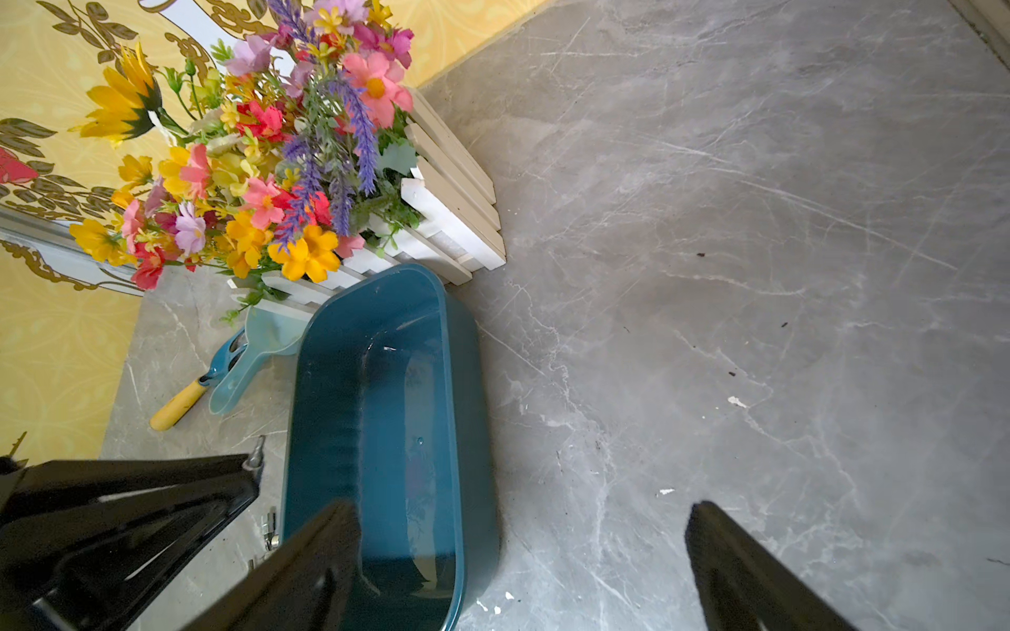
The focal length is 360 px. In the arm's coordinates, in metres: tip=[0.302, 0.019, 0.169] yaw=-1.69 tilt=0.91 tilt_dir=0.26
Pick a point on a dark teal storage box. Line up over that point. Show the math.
Dark teal storage box: pixel (387, 435)
Going straight down, the gripper lands at: (628, 485)
Gap right in the image ≈ -0.213 m
Gap up in the image ≈ 0.033 m
Image right, in the arm's axes = (cos(yaw), sin(yaw)) = (cos(-1.69), sin(-1.69)) = (-0.119, -0.993)
Image up, in the arm's axes = (-sin(yaw), cos(yaw)) = (0.993, -0.119)
Move = gap right × image right + gap up × image up = -0.213 × (-0.119, -0.993) + 0.033 × (0.993, -0.119) = (0.058, 0.208) m
Target = tip + move = (0.302, 0.019) + (0.058, 0.208) = (0.360, 0.227) m
Length of the move = √(0.058² + 0.208²) = 0.216 m
Lined up before the move (within 0.02 m)? 0.216 ≥ 0.02, so no
